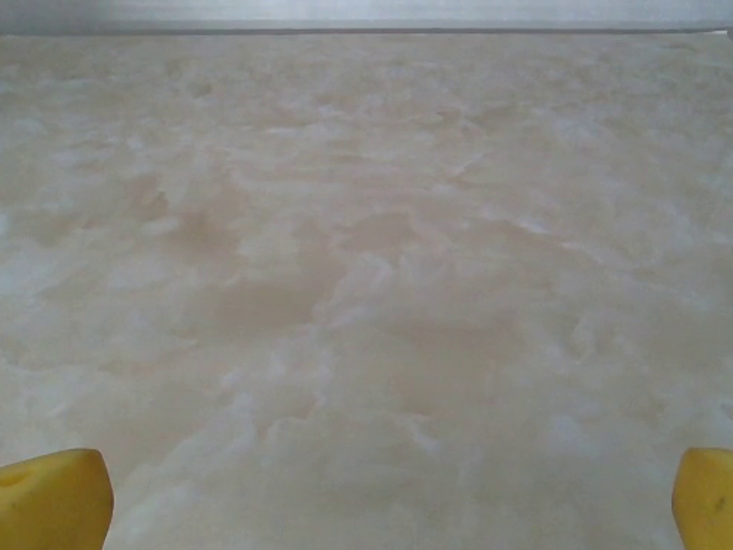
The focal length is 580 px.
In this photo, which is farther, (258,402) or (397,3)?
(397,3)

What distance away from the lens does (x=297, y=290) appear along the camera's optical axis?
0.815 feet

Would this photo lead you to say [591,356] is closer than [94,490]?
No

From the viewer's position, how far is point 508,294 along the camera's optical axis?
24.3 cm

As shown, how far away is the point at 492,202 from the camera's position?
0.940 feet

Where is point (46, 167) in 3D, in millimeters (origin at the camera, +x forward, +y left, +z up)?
(315, 173, 58)

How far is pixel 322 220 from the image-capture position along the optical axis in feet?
0.92

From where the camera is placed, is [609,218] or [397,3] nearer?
[609,218]

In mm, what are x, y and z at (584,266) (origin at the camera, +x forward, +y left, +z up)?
(254, -98, 4)

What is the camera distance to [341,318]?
237mm

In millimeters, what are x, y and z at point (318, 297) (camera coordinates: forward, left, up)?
(245, 20, -9)

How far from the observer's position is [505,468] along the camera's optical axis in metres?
0.19

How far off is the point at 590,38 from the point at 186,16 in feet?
0.99

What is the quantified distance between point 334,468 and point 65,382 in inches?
4.26

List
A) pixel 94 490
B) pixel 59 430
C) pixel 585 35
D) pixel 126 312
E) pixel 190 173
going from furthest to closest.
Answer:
1. pixel 585 35
2. pixel 190 173
3. pixel 126 312
4. pixel 59 430
5. pixel 94 490

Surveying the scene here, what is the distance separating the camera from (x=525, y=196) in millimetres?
289

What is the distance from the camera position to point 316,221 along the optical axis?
27.9 cm

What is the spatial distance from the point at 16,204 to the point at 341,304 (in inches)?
7.10

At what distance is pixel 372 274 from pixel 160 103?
199mm

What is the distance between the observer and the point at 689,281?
0.805ft

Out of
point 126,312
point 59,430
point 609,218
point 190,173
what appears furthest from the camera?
point 190,173

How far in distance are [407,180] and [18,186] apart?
8.00 inches

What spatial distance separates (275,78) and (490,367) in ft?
0.83
